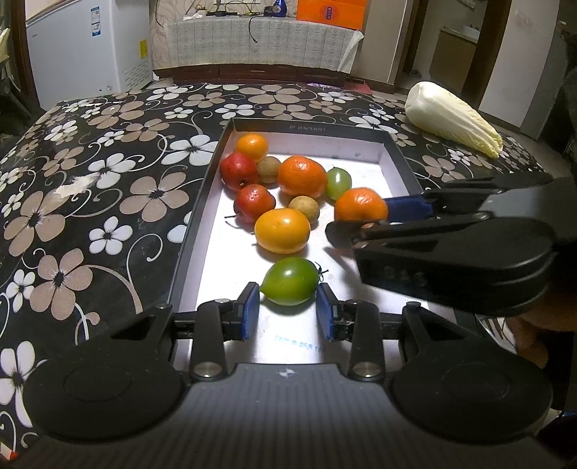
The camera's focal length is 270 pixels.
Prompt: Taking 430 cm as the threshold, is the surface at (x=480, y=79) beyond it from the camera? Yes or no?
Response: no

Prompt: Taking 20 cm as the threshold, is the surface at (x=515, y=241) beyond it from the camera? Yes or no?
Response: no

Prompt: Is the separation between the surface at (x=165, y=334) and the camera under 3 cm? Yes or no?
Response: no

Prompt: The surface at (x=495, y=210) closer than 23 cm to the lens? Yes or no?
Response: yes

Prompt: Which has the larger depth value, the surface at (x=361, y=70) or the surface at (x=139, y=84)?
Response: the surface at (x=361, y=70)

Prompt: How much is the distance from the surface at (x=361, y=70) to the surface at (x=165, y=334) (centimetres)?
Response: approximately 225 cm

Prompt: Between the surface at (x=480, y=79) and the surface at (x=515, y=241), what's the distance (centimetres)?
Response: approximately 288 cm

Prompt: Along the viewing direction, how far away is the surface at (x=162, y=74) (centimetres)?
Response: approximately 174 cm

